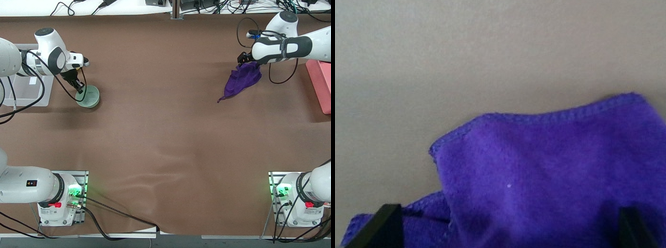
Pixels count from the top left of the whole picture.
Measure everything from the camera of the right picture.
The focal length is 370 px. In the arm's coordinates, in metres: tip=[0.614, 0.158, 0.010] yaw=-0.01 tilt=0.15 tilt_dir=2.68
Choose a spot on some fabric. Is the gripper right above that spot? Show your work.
Fabric: at (565, 179)
Going straight down, the gripper lands at: (513, 214)
Gap right in the image ~ 0.024 m
Gap up in the image ~ 0.019 m
Image right, in the arm's axes = (cos(yaw), sin(yaw)) = (cos(-0.01), sin(-0.01)) = (1.000, -0.010)
Image up, in the arm's axes = (-sin(yaw), cos(yaw)) = (0.010, 1.000)
Move = gap right * image right + gap up * image up = 0.024 * (1.000, -0.010) + 0.019 * (0.010, 1.000) = (0.024, 0.019) m
Target = tip + move = (0.614, 0.158) + (0.024, 0.019) = (0.638, 0.177) m
Distance to move = sqrt(0.024**2 + 0.019**2) = 0.031 m
Lined up (within 0.02 m)? 0.031 >= 0.02, so no
